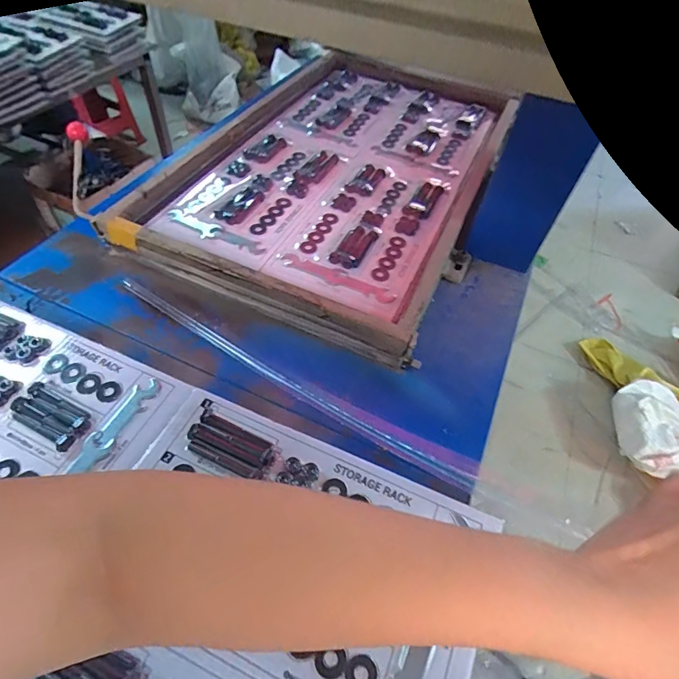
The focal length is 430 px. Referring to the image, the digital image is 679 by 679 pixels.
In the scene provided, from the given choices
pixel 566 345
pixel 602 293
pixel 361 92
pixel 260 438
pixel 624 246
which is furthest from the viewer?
pixel 624 246

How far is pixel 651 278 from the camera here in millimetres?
2161

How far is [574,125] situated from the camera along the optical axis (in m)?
0.494

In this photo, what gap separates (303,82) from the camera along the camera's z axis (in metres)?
0.896

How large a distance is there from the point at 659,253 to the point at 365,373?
93.63 inches

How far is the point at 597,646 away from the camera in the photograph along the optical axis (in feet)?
0.607

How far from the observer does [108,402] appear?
45.8 centimetres

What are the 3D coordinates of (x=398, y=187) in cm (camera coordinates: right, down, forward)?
(9.8, -25.6, 72.4)

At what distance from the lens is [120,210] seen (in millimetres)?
621

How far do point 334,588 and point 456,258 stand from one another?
0.554 meters

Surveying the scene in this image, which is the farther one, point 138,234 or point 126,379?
point 138,234

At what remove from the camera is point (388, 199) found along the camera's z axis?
70.2 centimetres

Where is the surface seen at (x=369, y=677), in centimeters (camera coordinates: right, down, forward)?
(2.3, 25.6, 32.6)

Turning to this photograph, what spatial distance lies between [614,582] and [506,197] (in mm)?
496

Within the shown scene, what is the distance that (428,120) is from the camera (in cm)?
86.3

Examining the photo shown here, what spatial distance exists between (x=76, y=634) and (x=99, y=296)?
50.6cm

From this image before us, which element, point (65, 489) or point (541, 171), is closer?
point (65, 489)

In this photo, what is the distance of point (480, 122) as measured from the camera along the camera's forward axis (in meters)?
0.872

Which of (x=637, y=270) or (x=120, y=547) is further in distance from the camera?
(x=637, y=270)

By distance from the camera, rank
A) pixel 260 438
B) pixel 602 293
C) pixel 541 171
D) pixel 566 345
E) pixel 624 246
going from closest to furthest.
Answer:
1. pixel 260 438
2. pixel 541 171
3. pixel 566 345
4. pixel 602 293
5. pixel 624 246

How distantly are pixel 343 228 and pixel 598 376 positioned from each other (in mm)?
1453

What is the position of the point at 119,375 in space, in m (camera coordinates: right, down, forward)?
(-0.245, 0.040, 0.480)

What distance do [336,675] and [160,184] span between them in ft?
2.193
